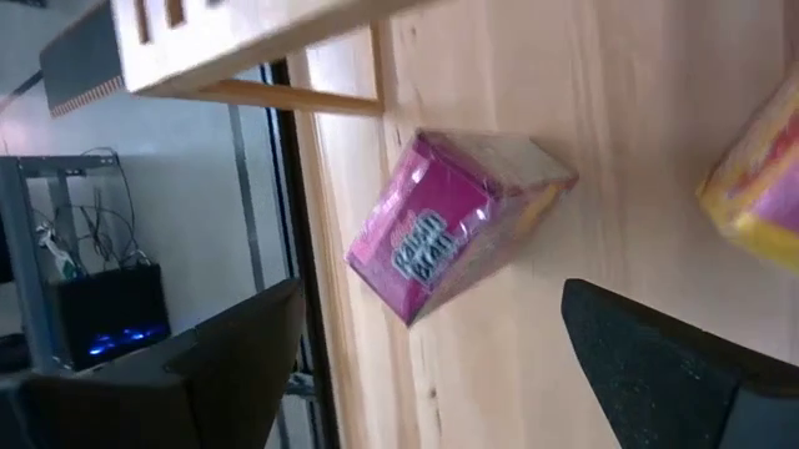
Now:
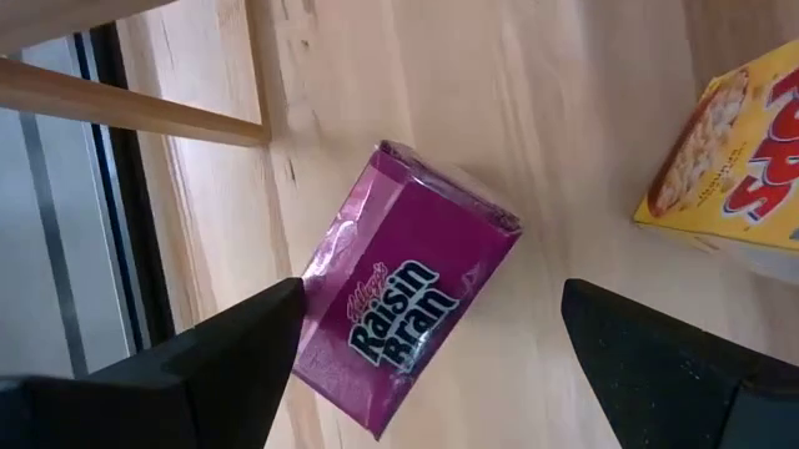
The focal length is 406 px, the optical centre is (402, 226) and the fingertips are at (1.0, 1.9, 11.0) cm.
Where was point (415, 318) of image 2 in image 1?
[431, 250]
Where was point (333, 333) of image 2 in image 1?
[383, 255]
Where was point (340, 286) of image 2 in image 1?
[387, 224]
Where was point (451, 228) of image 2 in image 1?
[453, 194]
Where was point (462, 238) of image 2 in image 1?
[462, 199]
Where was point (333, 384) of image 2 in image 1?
[384, 289]
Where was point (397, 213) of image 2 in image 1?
[425, 180]
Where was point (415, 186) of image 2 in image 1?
[433, 165]
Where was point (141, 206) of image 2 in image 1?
[294, 159]
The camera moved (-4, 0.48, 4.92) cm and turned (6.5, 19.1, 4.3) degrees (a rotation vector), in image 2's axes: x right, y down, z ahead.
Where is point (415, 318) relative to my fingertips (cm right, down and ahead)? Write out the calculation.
In image 1: (431, 250)
Lens distortion: small
With the camera's turn undone = (431, 250) rotated by (-6.5, -19.1, -4.3) degrees = (296, 302)
Shift in x = 296 - 415 = -119 px
Pixels from centre = 296 - 402 = -106 px
Depth = (focal length * move right - pixels from centre * move ahead) / shift = (406 * (-4) - (-106) * 4.92) / (-119) = (-1624 - (-521.52)) / (-119) = -1102.48 / (-119) = 9.3 cm
Right of the camera = (x - centre x) * depth / focal length = (415 - 402) * 9.3 / 406 = 0.3 cm
Down from the camera = (y - centre y) * depth / focal length = (318 - 226) * 9.3 / 406 = 2.1 cm
From the fingertips = (right, down, depth) - fingertips = (0.3, 2.1, 9.3) - (1.0, 1.9, 11.0) = (-0.7, 0.2, -1.7) cm
Would closing now pinch that exact spot? yes
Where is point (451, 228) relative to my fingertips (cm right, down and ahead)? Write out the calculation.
In image 1: (453, 194)
Lens distortion: small
With the camera's turn undone = (453, 194) rotated by (-6.5, -19.1, -4.3) degrees = (315, 242)
Shift in x = 315 - 451 = -136 px
Pixels from centre = 315 - 402 = -87 px
Depth = (focal length * move right - pixels from centre * move ahead) / shift = (406 * (-4) - (-87) * 4.92) / (-136) = (-1624 - (-428.04)) / (-136) = -1195.96 / (-136) = 8.8 cm
Right of the camera = (x - centre x) * depth / focal length = (451 - 402) * 8.8 / 406 = 1.1 cm
Down from the camera = (y - centre y) * depth / focal length = (228 - 226) * 8.8 / 406 = 0.0 cm
From the fingertips = (right, down, depth) - fingertips = (1.1, 0.0, 8.8) - (1.0, 1.9, 11.0) = (0.1, -1.9, -2.2) cm
Would closing now pinch that exact spot? no
